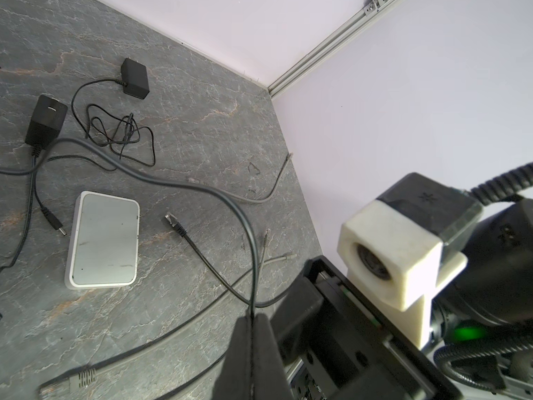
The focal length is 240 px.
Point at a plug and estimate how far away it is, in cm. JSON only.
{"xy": [48, 115], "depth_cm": 25.3}
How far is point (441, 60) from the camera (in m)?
0.608
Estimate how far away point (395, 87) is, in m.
0.672
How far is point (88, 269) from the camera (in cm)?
25.9
